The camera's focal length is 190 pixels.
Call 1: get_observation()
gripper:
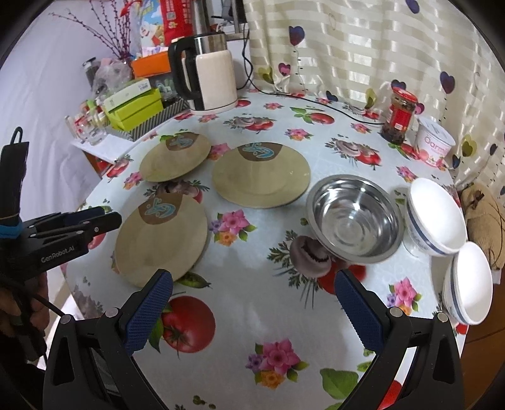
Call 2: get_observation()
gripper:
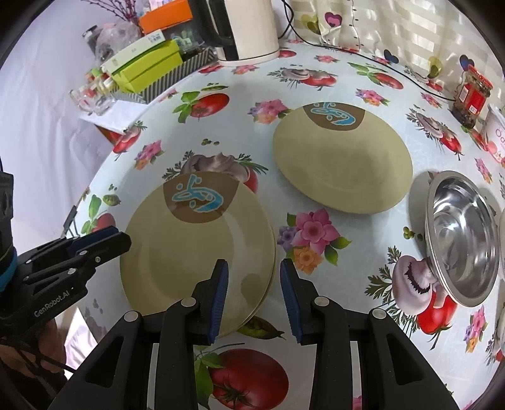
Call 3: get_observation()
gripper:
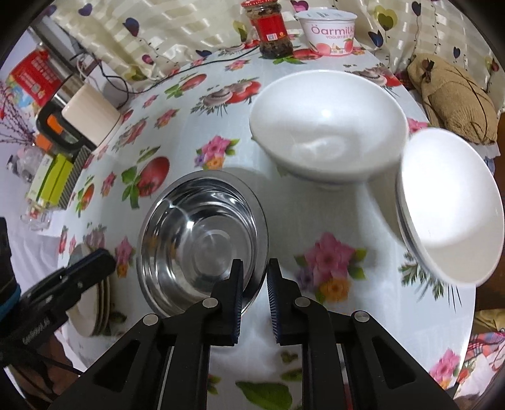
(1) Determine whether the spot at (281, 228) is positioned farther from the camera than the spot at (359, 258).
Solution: yep
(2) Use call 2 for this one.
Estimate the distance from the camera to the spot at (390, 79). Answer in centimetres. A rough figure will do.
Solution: 24
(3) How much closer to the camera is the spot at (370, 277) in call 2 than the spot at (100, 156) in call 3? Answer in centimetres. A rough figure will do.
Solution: 24
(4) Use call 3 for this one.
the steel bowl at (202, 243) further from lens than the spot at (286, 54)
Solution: nope
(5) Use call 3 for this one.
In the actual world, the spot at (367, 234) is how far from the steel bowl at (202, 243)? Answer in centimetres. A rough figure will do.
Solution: 14
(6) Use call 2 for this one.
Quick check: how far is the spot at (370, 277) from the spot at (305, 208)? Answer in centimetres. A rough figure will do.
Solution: 8
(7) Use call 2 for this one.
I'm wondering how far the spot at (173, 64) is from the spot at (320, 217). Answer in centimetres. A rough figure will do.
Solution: 48
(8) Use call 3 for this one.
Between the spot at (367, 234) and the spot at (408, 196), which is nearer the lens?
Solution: spot at (408, 196)
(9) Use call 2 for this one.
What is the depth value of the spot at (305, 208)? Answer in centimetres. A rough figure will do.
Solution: 17
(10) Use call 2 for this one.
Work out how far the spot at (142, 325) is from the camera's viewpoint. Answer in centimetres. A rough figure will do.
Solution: 6
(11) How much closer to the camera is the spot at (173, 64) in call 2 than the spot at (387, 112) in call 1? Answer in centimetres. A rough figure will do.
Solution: 7
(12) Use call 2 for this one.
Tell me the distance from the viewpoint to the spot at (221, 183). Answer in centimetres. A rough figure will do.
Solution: 15
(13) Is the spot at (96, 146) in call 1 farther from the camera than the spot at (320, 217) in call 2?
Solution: yep
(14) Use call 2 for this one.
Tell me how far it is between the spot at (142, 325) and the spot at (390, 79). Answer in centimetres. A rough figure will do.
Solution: 49
